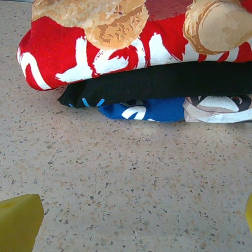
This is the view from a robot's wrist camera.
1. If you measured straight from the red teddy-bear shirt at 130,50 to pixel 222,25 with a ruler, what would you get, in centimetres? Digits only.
7.0
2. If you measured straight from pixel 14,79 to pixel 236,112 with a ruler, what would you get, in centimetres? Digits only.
25.5
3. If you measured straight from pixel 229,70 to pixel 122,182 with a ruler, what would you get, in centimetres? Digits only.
13.0
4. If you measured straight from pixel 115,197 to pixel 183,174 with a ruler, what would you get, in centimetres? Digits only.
6.2
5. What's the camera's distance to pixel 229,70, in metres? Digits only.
0.165
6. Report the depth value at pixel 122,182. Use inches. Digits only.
6.8
